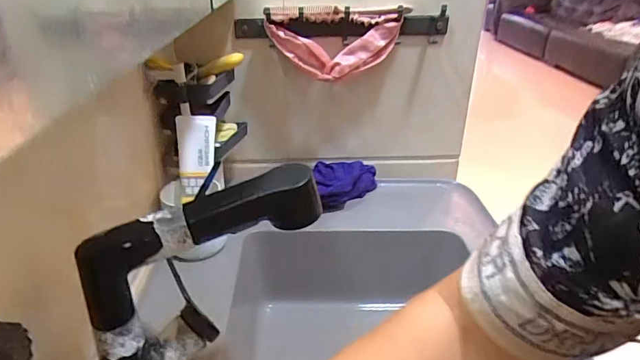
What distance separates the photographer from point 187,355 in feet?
1.31

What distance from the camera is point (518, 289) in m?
0.25

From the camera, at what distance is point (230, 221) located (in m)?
0.34

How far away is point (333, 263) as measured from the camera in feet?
2.29

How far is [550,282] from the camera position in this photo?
237 millimetres

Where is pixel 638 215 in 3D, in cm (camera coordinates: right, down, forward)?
(15.3, 1.7, 21.6)

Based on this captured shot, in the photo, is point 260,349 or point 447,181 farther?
point 447,181

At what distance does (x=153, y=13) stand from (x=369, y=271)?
0.52 meters

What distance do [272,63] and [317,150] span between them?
0.614 feet

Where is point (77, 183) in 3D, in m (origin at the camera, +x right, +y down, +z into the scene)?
(-0.302, 0.004, 0.539)

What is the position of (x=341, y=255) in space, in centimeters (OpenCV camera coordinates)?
(3.4, 11.9, 69.6)

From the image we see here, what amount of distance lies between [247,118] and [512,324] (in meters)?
0.59

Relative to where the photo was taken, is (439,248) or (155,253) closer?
(155,253)

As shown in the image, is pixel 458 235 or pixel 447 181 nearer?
pixel 458 235

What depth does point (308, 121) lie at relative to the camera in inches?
30.10

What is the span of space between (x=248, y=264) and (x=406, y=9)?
0.45 metres

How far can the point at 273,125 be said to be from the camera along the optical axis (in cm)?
77.5

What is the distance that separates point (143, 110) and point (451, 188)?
52.4cm

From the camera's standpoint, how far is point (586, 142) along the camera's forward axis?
0.24 metres

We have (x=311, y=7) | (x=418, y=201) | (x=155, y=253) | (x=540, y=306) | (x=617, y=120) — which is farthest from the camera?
(x=418, y=201)

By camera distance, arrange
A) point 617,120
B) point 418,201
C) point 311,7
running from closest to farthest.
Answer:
point 617,120
point 311,7
point 418,201

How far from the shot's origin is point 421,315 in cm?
29.6

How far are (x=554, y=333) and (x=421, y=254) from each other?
459 millimetres
